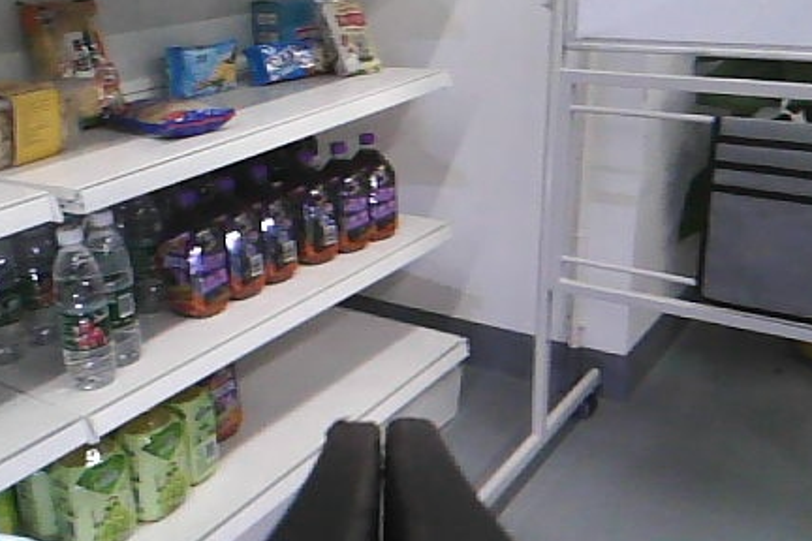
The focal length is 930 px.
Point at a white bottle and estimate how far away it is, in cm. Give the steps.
Position in the image: (85, 327)
Edges: (58, 310), (108, 303)
Apparent size = sqrt((108 - 58)^2 + (310 - 303)^2) = 50 px
True size: about 6.2 cm
Depth = focal length * true size / apparent size = 930 * 6.2 / 50 = 115.3 cm
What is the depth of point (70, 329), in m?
1.21
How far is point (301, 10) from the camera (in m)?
1.75
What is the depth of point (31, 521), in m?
1.32
